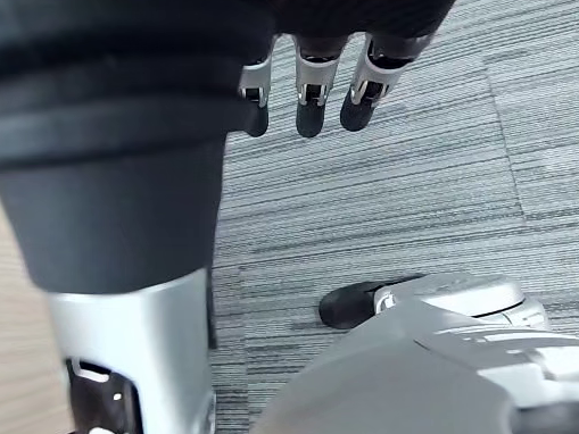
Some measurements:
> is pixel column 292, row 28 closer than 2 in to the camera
no
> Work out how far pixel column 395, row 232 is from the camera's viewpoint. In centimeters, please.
61.5 cm
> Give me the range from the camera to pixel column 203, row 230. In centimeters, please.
6.5 cm
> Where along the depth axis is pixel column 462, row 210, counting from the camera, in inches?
23.5 in
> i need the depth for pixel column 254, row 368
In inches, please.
24.4 in
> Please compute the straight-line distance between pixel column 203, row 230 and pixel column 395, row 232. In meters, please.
0.584 m
